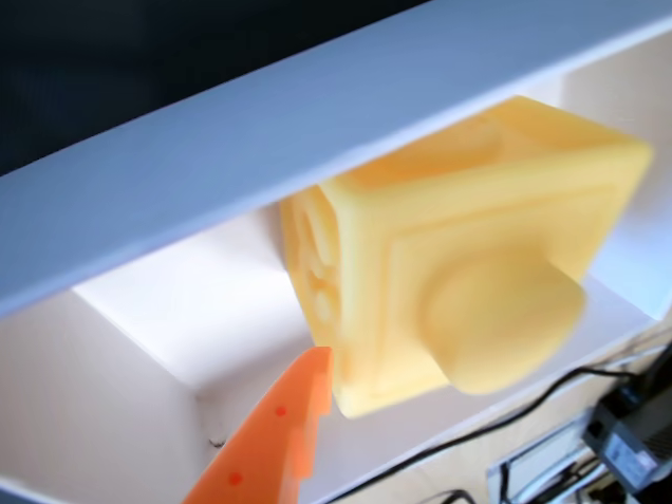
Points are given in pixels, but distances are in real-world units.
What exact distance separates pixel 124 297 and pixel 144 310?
0.012m

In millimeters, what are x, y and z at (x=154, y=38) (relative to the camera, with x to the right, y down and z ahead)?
(-66, -77, 134)

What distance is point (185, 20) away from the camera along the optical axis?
0.440ft

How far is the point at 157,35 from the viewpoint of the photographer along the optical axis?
0.438 feet

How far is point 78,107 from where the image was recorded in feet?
0.448

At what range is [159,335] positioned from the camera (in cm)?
19.4

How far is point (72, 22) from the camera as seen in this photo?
0.123 metres

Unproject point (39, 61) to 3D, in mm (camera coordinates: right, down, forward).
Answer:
(-103, -66, 126)

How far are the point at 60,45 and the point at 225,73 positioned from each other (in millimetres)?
56

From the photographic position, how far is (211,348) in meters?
0.210

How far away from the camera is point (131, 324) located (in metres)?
0.184

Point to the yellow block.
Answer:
[473,264]

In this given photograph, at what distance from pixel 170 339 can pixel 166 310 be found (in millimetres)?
20

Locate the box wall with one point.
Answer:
[263, 137]

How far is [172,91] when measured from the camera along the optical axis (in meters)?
0.144
